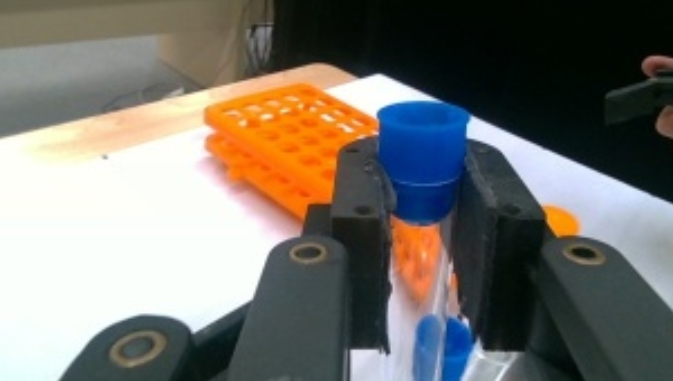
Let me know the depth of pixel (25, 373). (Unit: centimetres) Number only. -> 24.8
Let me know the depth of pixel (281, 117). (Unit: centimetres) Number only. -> 41.4
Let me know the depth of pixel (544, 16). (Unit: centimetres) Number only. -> 104.8
